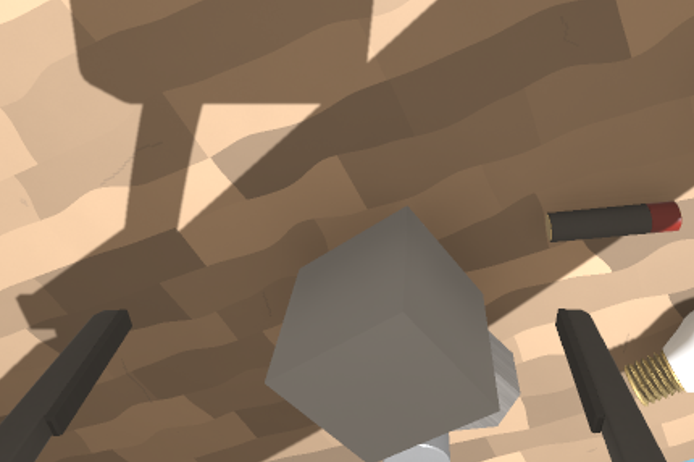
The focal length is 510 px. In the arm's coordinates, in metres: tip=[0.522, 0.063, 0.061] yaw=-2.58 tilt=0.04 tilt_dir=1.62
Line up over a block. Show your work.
Block: at (386, 341)
Where the gripper would land: (374, 144)
Error right in the picture: about 0.007 m
Error up in the picture: about -0.036 m
Picture right, in the arm's axes = (cos(yaw), sin(yaw)) = (cos(-2.58), sin(-2.58)) = (-0.846, -0.533)
Picture up, in the arm's axes = (-sin(yaw), cos(yaw)) = (0.533, -0.846)
Move = error right * picture right + error up * picture up = 0.007 * (-0.846, -0.533) + (-0.036) * (0.533, -0.846) = (-0.025, 0.027) m
Goal = tip + move = (0.522, 0.063) + (-0.025, 0.027) = (0.497, 0.090) m
Distance to move = sqrt((-0.025)^2 + 0.027^2) = 0.037 m
Already lined up (within 0.02 m)? 0.037 >= 0.02, so no
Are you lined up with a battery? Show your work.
Battery: at (614, 222)
Where the gripper would land: (374, 144)
Error right in the picture: about 0.083 m
Error up in the picture: about -0.025 m
Picture right, in the arm's axes = (cos(yaw), sin(yaw)) = (cos(-2.58), sin(-2.58)) = (-0.846, -0.533)
Picture up, in the arm's axes = (-sin(yaw), cos(yaw)) = (0.533, -0.846)
Move = error right * picture right + error up * picture up = 0.083 * (-0.846, -0.533) + (-0.025) * (0.533, -0.846) = (-0.084, -0.023) m
Goal = tip + move = (0.522, 0.063) + (-0.084, -0.023) = (0.438, 0.040) m
Distance to move = sqrt((-0.084)^2 + (-0.023)^2) = 0.087 m
Lined up (within 0.02 m)? 0.087 >= 0.02, so no
